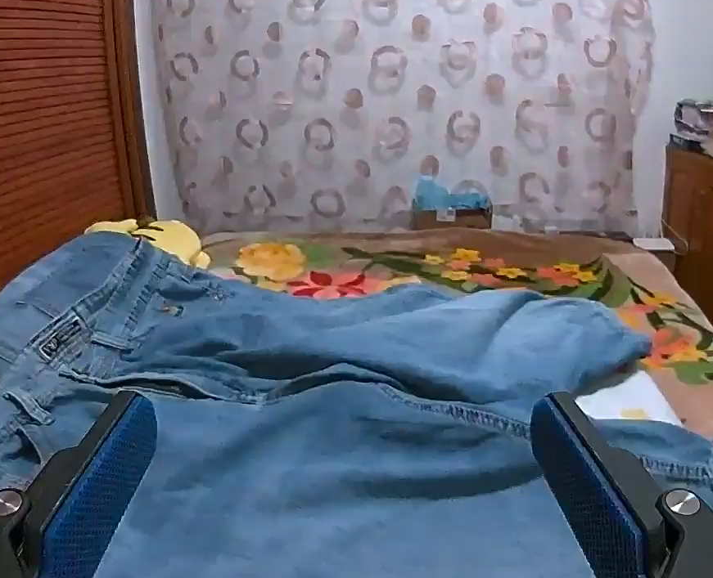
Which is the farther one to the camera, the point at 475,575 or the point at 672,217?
the point at 672,217

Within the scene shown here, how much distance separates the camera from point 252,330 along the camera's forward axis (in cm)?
32.2

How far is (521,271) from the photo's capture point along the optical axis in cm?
120.2

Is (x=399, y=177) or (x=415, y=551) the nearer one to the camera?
(x=415, y=551)

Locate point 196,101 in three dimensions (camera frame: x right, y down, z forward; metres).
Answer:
(-0.724, -0.845, 2.162)

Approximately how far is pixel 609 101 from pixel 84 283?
1.967 metres

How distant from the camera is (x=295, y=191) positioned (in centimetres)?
220.9

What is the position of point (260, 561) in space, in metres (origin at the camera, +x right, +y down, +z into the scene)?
(-0.037, 0.108, 0.182)

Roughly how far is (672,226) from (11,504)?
2209mm

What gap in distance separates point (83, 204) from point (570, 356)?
1264 mm

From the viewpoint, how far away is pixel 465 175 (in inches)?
80.08

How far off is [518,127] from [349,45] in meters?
0.756

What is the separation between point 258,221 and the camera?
2297 millimetres

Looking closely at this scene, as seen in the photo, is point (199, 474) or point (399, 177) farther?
point (399, 177)

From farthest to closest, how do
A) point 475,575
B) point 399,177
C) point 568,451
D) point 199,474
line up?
point 399,177, point 199,474, point 475,575, point 568,451

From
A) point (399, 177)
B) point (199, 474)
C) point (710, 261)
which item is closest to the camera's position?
point (199, 474)

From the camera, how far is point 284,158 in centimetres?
216.8

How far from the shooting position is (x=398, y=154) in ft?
6.777

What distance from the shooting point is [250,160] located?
220.6 cm

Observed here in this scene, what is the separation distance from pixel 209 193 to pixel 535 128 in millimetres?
1464

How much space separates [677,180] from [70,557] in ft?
7.145

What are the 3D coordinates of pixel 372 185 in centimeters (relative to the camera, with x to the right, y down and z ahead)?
(6.9, -43.0, 212.7)

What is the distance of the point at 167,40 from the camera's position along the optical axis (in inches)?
81.54
